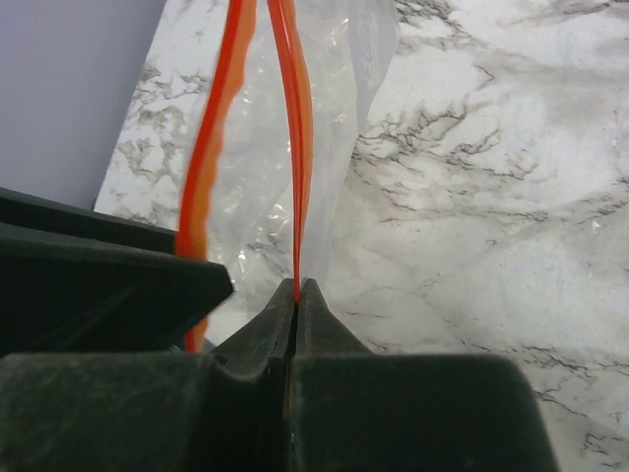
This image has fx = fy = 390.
Measure the spot at pixel [324, 313] to the spot at pixel [428, 222], straight line. Answer in inches. Reply in plain English.
Close to 6.4 in.
Please verify whether the lens is less than 20 in from the spot at pixel [257, 175]. (Y/N)
Y
Which has more distance from the camera: the spot at pixel [574, 305] or the spot at pixel [428, 222]? Reply in plain English.
The spot at pixel [428, 222] lies farther out.
What's the camera depth reading for the spot at pixel [461, 58] (inches)? Reply in plain English.
Around 10.1 in.
From the camera's point of view, which is nearer: the spot at pixel [60, 321] or the spot at pixel [555, 41]? Reply in plain English.
I'd say the spot at pixel [60, 321].
what is distance of the spot at pixel [324, 313] to the camera
Answer in inches. Reply in plain English.
About 4.2 in.
What is the true 3D distance from the spot at pixel [555, 41] to the spot at pixel [574, 305] (inches)? Reply in plain English.
Best guess: 6.1 in.
